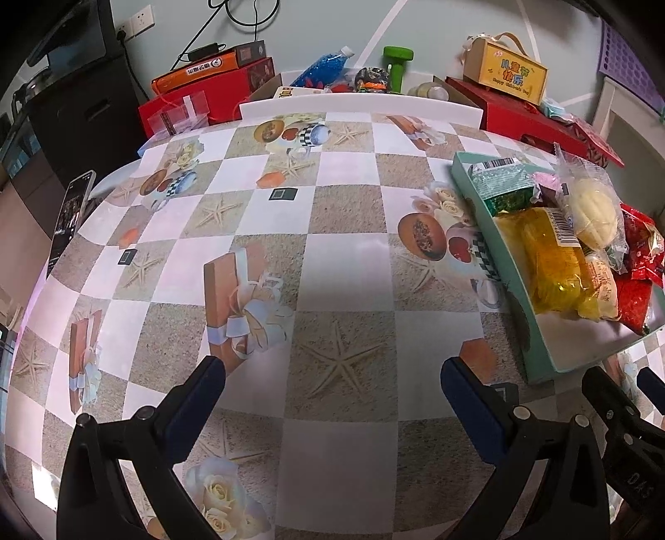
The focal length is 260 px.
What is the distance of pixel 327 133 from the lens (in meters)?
0.28

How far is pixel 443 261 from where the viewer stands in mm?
176

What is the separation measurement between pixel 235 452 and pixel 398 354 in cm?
11.1

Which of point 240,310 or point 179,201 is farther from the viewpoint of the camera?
point 179,201

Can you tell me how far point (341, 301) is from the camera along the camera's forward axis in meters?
0.16

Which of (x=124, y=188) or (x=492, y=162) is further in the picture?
(x=124, y=188)

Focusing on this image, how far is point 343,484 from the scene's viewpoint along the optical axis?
0.10m

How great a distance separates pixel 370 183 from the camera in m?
0.23

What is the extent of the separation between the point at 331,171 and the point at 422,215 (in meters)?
0.10

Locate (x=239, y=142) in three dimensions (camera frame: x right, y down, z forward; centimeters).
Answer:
(-12.0, -18.8, 28.0)

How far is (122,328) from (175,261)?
2.98 inches

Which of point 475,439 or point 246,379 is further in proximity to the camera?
point 246,379

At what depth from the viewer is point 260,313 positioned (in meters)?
0.16

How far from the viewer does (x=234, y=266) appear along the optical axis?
18.4cm

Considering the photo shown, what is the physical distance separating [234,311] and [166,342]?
0.06m

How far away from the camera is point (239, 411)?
0.420 feet

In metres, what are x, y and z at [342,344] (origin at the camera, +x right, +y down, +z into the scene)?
(0.007, 0.034, 0.148)

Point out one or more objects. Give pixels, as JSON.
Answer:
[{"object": "phone", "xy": [71, 212]}]
